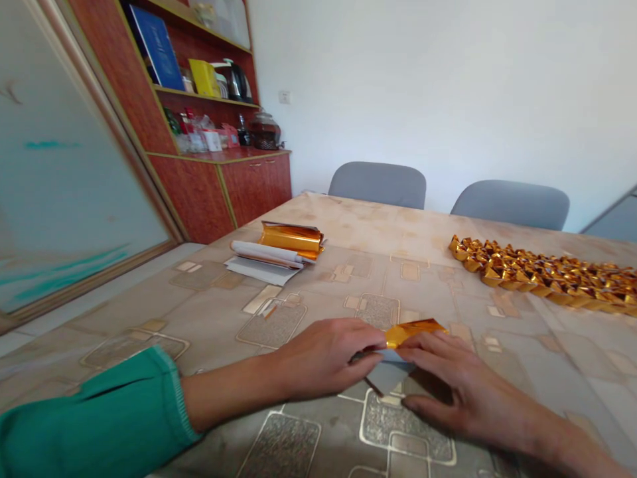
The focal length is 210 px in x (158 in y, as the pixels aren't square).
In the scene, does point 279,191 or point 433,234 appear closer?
point 433,234

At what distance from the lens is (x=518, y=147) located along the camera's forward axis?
1272mm

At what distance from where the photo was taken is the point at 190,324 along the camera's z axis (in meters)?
0.31

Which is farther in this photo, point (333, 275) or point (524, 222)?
point (524, 222)

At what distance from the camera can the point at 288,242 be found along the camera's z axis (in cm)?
46.1

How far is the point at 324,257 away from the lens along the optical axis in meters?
0.45

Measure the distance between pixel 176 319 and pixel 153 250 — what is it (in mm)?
1484

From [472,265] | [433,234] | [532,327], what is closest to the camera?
[532,327]

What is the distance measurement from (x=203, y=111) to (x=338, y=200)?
4.263ft

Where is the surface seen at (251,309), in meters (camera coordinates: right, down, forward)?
(-0.094, 0.136, 0.331)

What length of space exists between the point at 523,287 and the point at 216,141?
5.629ft

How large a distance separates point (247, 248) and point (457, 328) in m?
0.38

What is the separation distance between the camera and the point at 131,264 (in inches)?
55.37

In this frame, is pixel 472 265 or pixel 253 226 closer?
pixel 472 265

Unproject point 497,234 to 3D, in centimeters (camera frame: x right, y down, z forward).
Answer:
(56.3, -1.6, 56.6)

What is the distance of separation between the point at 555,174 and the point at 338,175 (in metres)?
1.82

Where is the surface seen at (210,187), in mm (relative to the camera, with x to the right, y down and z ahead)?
(-587, -382, 1303)

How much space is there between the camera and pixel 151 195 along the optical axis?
1.43 meters

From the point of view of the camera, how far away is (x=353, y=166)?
0.84 meters

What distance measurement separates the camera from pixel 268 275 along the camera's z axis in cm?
39.4

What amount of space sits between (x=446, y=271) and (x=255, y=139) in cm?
177.5

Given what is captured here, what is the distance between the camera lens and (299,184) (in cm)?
191.8

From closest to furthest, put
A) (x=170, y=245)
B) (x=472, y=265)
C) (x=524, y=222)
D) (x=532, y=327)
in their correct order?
(x=532, y=327) < (x=472, y=265) < (x=524, y=222) < (x=170, y=245)
